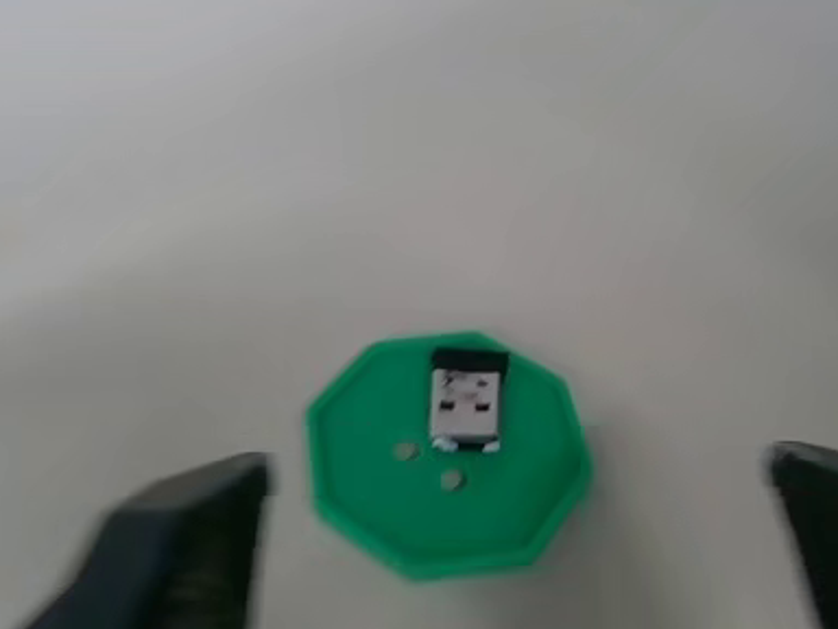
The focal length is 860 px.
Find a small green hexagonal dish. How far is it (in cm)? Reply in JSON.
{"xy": [446, 459], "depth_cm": 14.8}
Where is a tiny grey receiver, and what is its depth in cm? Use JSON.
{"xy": [468, 402], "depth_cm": 15.2}
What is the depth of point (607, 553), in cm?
14.1
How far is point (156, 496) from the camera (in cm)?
8.3
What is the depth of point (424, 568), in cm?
13.5
